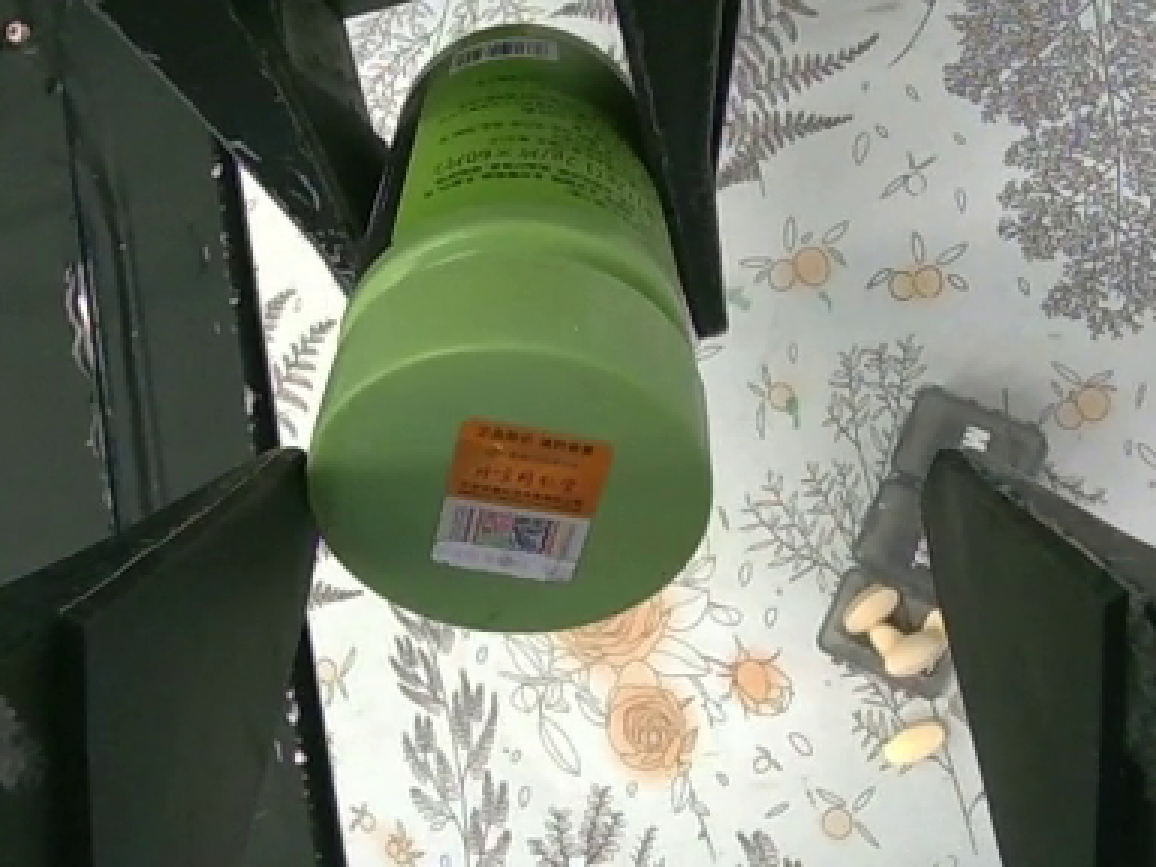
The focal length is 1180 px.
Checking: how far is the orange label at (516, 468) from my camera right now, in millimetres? 140 millimetres
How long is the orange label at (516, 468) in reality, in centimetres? 1.8 centimetres
